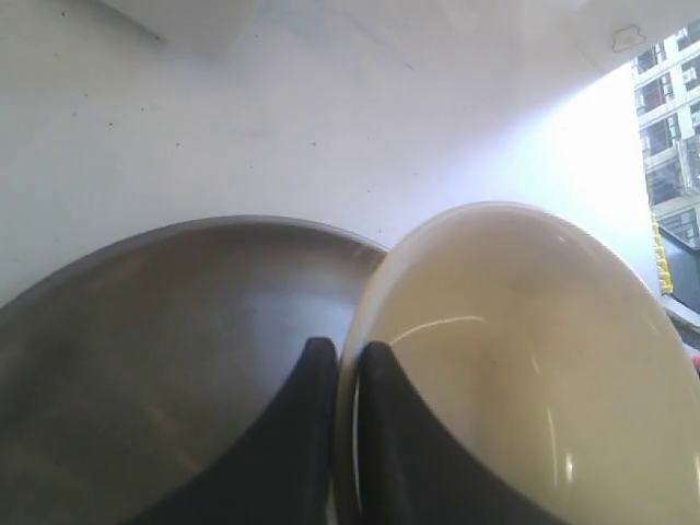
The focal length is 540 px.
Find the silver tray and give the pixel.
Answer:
(165, 329)

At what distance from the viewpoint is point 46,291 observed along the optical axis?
0.165 metres

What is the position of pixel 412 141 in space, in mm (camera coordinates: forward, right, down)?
(277, 33, -50)

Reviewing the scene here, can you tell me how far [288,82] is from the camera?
0.824 ft

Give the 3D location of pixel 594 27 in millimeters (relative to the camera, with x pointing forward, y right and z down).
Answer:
(435, 196, -169)

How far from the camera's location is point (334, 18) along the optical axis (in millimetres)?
286

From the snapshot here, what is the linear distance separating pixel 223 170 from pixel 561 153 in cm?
22.9

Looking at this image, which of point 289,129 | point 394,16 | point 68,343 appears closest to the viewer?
point 68,343

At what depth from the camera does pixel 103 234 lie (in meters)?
0.182

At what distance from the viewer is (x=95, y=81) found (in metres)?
0.203

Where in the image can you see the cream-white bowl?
(525,362)

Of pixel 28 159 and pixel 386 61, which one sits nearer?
pixel 28 159

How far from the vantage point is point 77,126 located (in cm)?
19.3

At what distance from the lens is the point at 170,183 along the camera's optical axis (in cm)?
20.1

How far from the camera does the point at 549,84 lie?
0.373 metres

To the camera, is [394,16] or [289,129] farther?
[394,16]

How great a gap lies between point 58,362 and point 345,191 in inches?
5.12

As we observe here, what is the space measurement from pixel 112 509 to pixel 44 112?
13.1 cm

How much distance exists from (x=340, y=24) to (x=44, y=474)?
238 mm
